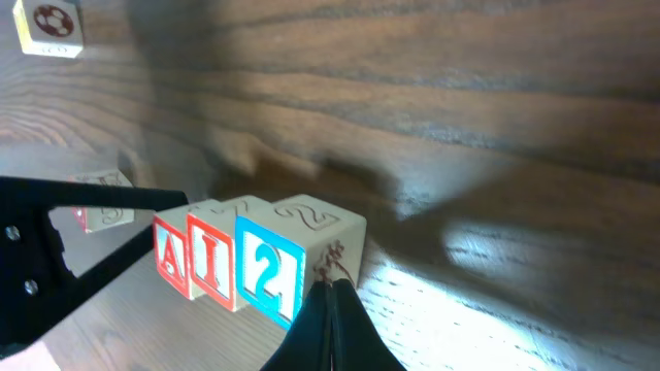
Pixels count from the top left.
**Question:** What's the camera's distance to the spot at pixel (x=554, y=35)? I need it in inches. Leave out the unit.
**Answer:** 2.7

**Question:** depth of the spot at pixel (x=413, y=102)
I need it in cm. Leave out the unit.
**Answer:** 9.1

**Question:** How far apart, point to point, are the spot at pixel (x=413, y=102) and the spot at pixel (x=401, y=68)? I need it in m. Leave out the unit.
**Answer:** 0.010

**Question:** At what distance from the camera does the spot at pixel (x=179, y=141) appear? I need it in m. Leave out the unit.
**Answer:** 0.177

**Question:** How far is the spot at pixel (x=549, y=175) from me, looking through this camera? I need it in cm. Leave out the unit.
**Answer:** 7.4

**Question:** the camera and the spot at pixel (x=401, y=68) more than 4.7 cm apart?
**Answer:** yes

